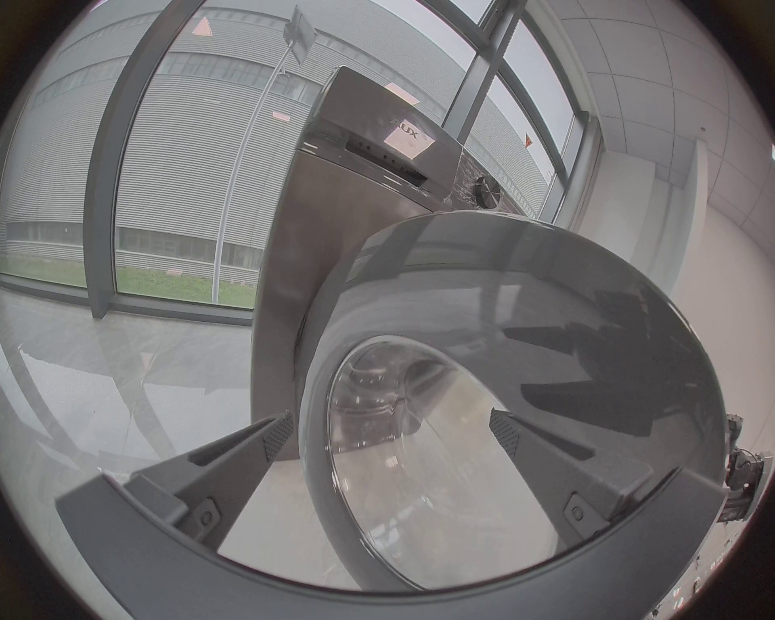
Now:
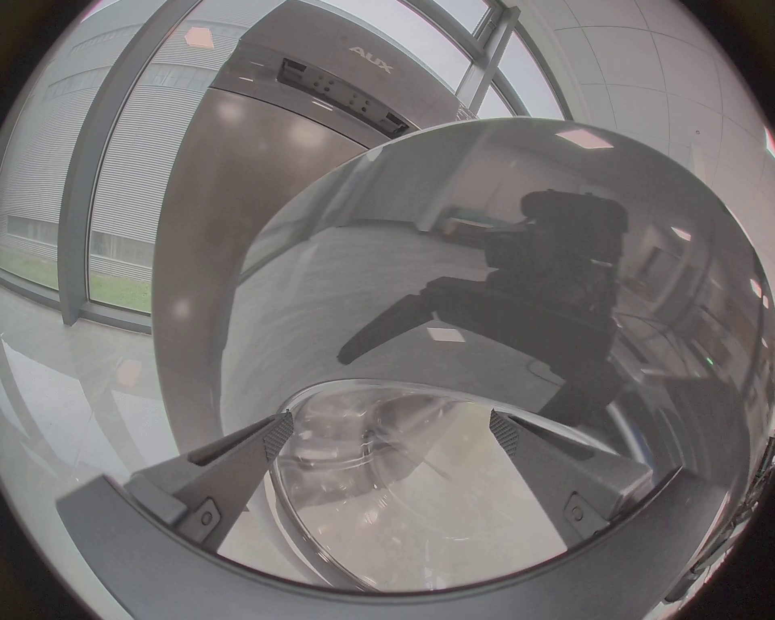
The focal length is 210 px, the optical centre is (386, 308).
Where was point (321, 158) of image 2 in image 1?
[375, 203]
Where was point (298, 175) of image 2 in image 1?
[362, 215]
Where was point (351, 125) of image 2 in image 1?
[393, 180]
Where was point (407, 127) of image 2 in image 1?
[427, 178]
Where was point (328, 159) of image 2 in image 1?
[380, 204]
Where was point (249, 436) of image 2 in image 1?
on the gripper
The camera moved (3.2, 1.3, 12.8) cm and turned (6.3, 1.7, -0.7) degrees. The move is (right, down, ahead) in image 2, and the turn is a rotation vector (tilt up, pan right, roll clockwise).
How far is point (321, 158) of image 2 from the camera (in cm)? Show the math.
In image 1: (375, 203)
Lens distortion: too large to triangulate
Estimated depth ≈ 14.3 cm
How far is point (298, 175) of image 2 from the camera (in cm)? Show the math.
In image 1: (362, 215)
Lens distortion: too large to triangulate
Estimated depth ≈ 14.2 cm
